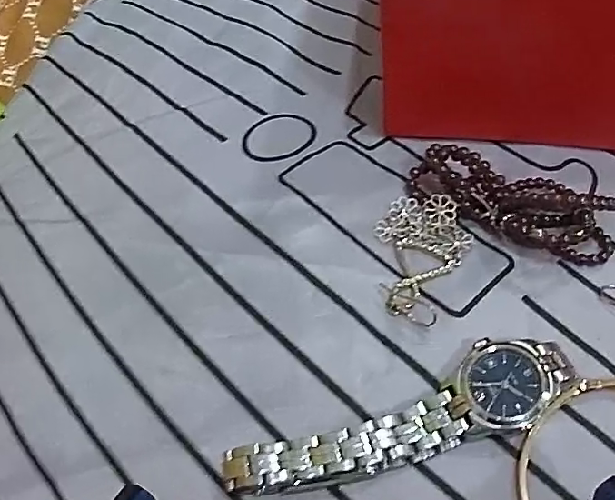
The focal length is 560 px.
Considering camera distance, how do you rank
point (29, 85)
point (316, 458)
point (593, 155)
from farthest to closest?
point (29, 85)
point (593, 155)
point (316, 458)

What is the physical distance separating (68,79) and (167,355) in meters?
0.166

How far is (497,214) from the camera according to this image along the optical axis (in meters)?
0.161

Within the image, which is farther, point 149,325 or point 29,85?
point 29,85

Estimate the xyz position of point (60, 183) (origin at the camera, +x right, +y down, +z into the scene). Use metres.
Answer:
(-0.095, -0.028, 0.199)

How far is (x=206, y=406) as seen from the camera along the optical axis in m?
0.141

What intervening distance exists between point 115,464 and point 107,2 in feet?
0.895

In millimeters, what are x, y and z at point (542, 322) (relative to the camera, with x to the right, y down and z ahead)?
(65, 19, 144)

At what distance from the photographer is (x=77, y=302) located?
0.165 metres

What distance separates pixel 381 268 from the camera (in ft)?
0.524

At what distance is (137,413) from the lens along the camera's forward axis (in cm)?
14.2

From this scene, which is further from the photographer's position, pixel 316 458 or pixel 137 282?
pixel 137 282

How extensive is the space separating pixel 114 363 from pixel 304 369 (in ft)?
0.181

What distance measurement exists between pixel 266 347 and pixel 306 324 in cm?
1.3

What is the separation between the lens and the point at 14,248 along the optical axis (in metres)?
0.182

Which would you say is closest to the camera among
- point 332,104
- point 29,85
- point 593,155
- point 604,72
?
point 604,72

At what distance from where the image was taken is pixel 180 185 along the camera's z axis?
0.189 metres

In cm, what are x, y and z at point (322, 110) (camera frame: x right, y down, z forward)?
(0.5, -5.2, 20.5)

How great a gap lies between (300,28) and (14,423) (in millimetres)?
199

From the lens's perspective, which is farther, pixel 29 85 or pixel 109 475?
pixel 29 85

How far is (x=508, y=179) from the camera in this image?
175 mm

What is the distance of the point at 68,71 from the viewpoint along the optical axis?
0.251m

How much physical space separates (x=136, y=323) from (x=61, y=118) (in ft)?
0.393
